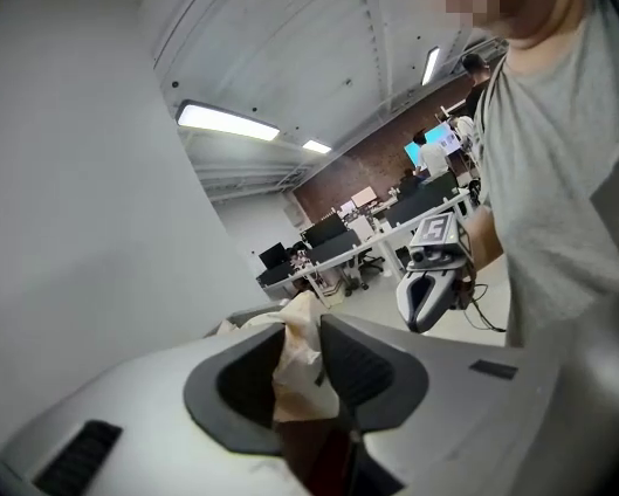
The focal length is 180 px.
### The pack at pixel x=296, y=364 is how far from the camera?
9 centimeters

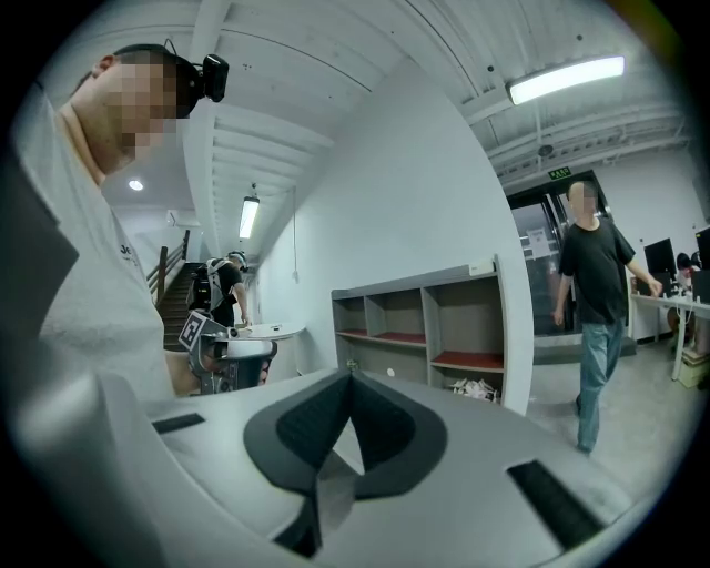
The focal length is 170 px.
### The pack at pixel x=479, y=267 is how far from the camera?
42 centimeters

